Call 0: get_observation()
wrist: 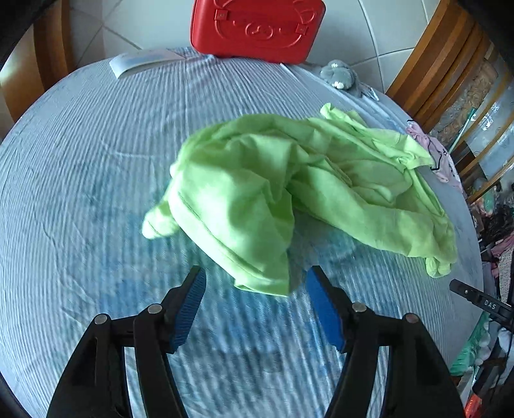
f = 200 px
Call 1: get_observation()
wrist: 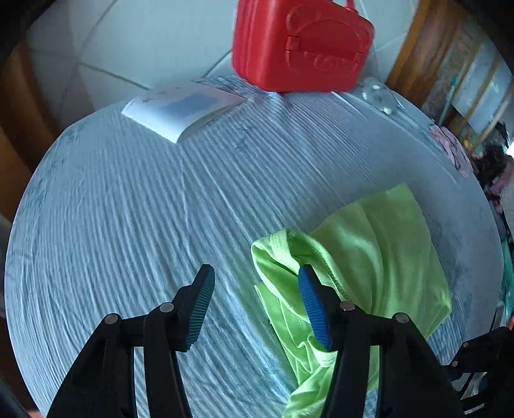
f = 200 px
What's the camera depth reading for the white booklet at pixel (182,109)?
about 271mm
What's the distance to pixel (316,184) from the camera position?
about 244mm
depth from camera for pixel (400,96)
about 552mm
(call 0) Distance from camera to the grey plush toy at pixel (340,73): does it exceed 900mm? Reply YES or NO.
NO
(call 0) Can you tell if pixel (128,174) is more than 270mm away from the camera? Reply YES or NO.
NO
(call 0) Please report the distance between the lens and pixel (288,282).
about 148mm
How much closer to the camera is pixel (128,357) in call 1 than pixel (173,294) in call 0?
29mm
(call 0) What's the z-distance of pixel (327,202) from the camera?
about 183mm
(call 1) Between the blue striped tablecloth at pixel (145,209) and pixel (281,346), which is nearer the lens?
pixel (281,346)
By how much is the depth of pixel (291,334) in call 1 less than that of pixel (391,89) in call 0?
522mm
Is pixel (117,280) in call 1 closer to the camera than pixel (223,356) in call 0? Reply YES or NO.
NO
